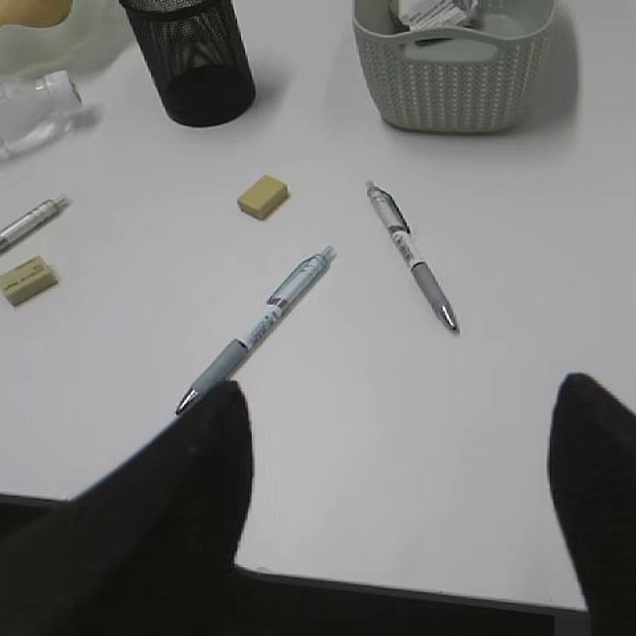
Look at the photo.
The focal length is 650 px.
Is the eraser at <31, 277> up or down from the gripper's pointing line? down
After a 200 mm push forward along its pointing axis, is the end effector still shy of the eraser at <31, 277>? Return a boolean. True
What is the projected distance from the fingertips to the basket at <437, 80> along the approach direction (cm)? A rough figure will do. 39
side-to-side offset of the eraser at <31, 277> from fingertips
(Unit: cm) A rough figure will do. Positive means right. -24
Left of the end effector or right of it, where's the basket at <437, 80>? right
